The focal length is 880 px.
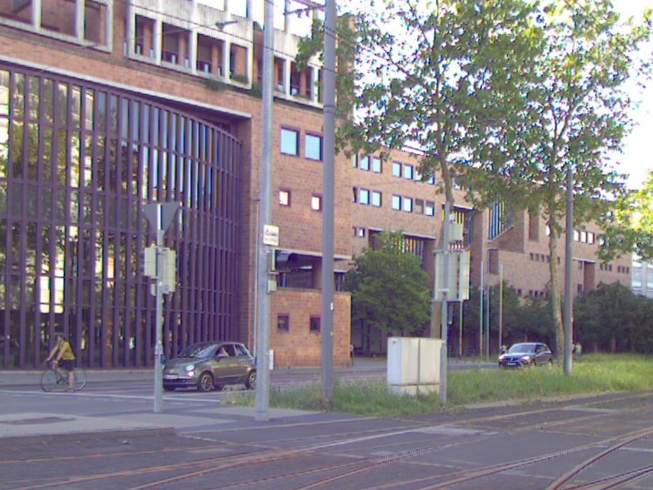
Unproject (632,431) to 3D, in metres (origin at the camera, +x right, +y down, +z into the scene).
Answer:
(4.43, 2.60, 12.71)

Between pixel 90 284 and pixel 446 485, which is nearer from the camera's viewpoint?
pixel 446 485

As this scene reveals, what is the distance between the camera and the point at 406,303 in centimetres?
6492

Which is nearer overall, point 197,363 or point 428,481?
point 428,481

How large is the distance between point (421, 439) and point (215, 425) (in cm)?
316

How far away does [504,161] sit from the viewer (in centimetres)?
3394

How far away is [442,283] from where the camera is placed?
2043 centimetres

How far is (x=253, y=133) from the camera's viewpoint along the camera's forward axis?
53.1 ft

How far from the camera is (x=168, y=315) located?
4055cm

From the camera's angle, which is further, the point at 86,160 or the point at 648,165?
the point at 648,165

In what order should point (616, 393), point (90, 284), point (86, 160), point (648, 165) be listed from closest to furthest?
point (616, 393) < point (86, 160) < point (90, 284) < point (648, 165)

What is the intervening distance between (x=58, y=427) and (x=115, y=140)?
92.3ft

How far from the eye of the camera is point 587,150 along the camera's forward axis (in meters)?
40.1

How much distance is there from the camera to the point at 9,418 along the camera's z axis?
474 inches

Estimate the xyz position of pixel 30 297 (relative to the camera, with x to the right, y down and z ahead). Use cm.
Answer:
(-1191, 205, 3504)

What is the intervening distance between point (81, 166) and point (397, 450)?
29483mm

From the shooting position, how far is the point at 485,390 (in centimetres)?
2078

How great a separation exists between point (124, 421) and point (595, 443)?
6719 millimetres

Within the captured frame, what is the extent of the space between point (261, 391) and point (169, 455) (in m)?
9.19

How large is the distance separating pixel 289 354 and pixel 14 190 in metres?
18.8

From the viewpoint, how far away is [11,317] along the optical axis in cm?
3445

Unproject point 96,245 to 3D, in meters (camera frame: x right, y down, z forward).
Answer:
(-9.76, 0.05, 37.26)

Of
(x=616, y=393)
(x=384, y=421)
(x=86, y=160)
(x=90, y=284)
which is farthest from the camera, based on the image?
(x=90, y=284)
